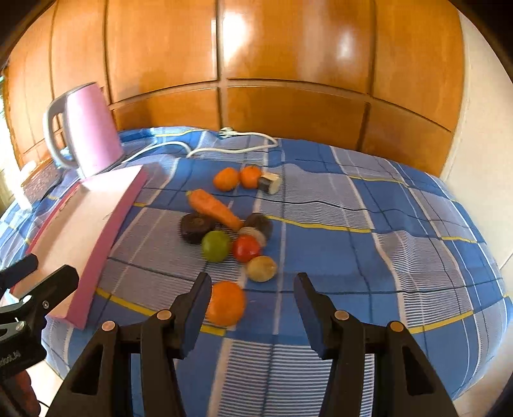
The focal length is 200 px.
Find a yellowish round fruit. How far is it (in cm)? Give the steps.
Position in the image: (261, 268)
Endpoints: (246, 274), (276, 264)
Size in the image = √((276 − 246)² + (274 − 264)²) = 32 px
Physical size ≈ 3.0 cm
Depth = focal length × physical size / size in the image = 200 × 3.0 / 32 = 18.8 cm
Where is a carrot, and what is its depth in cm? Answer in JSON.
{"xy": [215, 208], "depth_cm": 24.2}
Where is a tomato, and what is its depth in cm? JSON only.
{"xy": [246, 249], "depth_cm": 19.5}
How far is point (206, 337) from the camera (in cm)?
14.3
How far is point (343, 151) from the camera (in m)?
0.404
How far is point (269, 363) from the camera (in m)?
0.124
